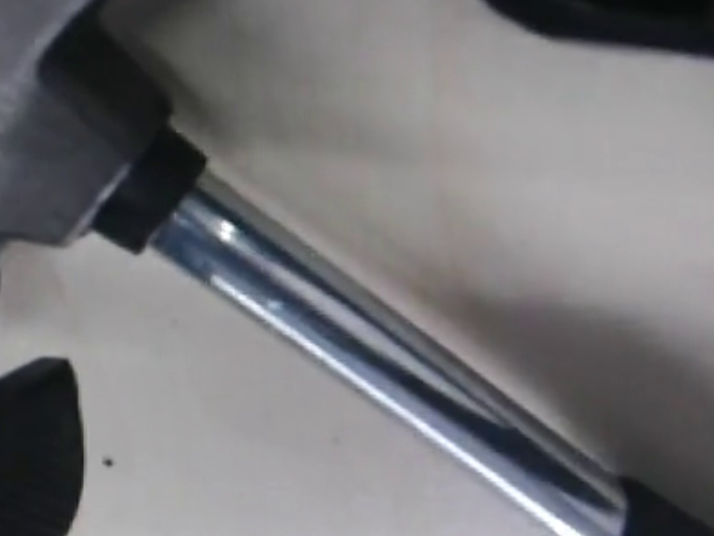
[INFO] camera depth of point (51, 95) (cm): 10.6
[INFO] camera depth of point (82, 355) (cm): 15.3
[INFO] est. distance point (664, 500) to point (226, 86) (cm): 9.5
[INFO] range to point (409, 204) (cm): 13.3
[INFO] point (664, 500) depth (from camera) (cm): 14.6
[INFO] spatial distance point (654, 349) to point (513, 422) (cm): 2.6
[INFO] real distance point (51, 95) to point (409, 204) (cm): 5.2
